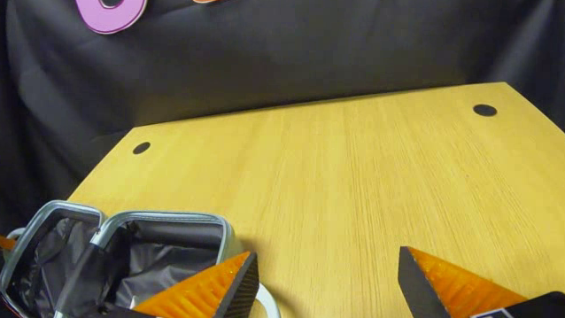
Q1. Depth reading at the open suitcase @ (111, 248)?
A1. 0.382 m.

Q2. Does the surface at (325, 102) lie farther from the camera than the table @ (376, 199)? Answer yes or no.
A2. Yes.

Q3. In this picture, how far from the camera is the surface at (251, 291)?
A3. 0.135 m.

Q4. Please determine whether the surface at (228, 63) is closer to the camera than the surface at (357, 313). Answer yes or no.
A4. No.

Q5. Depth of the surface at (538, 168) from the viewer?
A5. 0.348 m.

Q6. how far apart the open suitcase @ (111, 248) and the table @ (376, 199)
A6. 0.439 m.

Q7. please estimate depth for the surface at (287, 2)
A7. 0.524 m.

